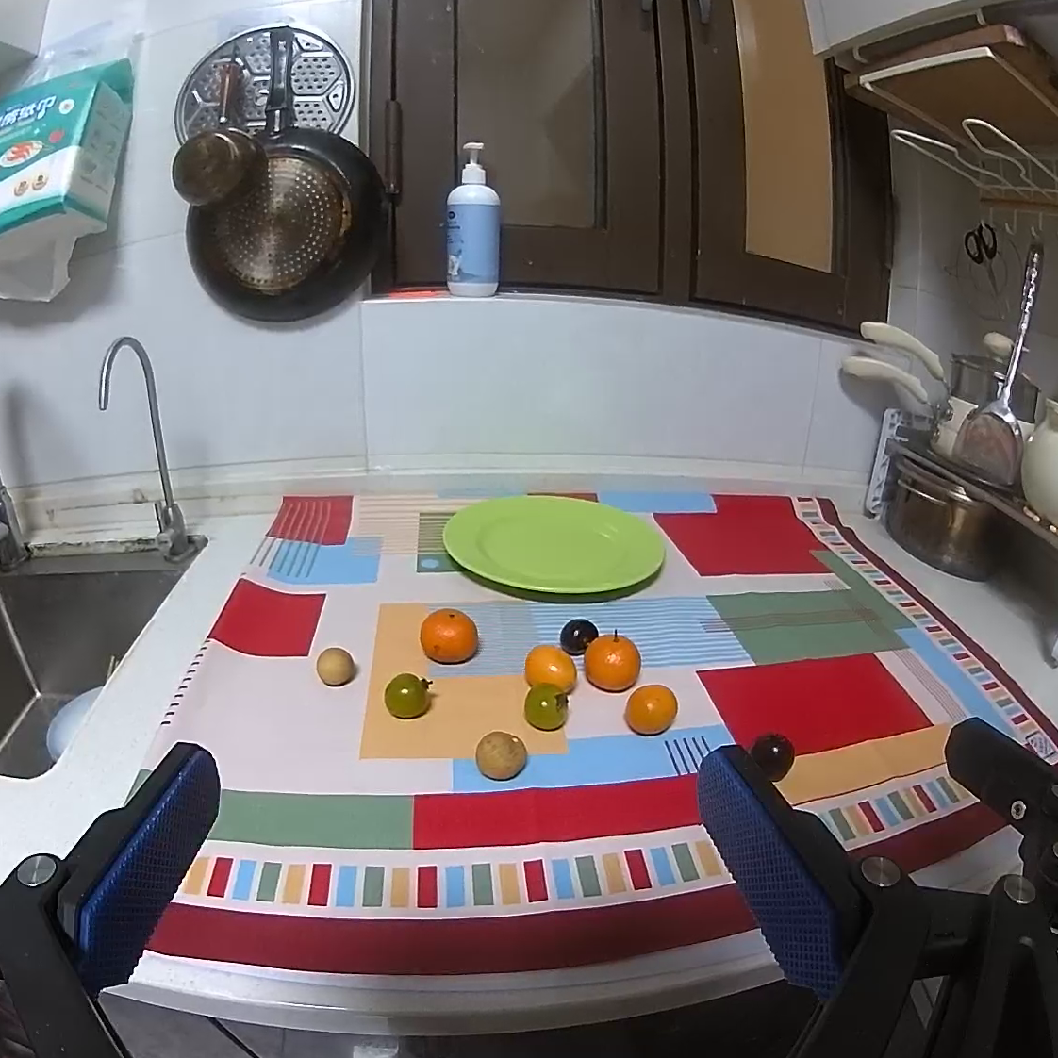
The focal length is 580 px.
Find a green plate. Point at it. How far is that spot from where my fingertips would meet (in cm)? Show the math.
Where the fingertips would meet: pixel (457, 734), depth ~ 13.1 cm
Green plate: pixel (556, 545), depth ~ 57.9 cm
Ahead = object depth - fingertip depth = 57.9 - 13.1 = 44.8 cm
Right of the fingertips ~ 10.0 cm
Down from the fingertips ~ -7.3 cm
Distance = sqrt(ahead**2 + right**2 + down**2) = sqrt(44.8**2 + 10.0**2 + (-7.3)**2) = 46.5 cm
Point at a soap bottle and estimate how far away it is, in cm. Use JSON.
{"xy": [472, 230], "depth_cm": 54.9}
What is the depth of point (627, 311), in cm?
59.1
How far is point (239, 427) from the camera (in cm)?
64.2
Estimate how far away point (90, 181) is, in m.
0.411
